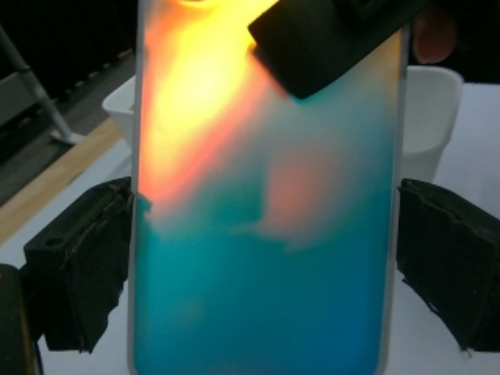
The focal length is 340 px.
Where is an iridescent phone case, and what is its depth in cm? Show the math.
Location: (263, 166)
Edge pixels: (136, 184), (392, 194)
Apparent size = √((392 − 136)² + (194 − 184)²) = 256 px
Actual size ≈ 6.3 cm
Distance = focal length × actual size ÷ apparent size = 340 × 6.3 ÷ 256 = 8.4 cm
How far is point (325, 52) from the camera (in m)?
0.080
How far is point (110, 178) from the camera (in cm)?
38.4
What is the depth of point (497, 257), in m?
0.059
